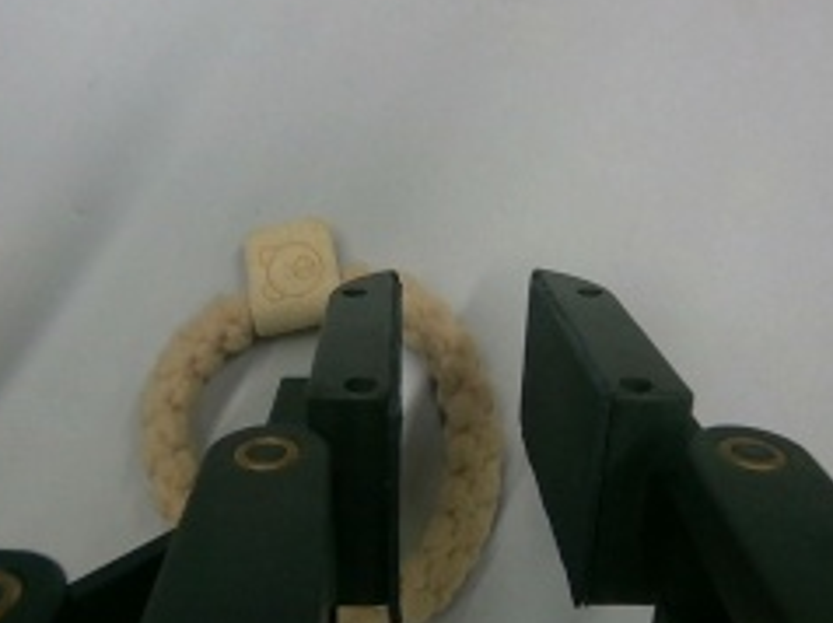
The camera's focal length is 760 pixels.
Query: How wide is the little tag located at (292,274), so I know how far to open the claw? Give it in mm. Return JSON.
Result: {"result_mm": 15}
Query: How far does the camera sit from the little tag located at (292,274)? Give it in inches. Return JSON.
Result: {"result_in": 4.7}
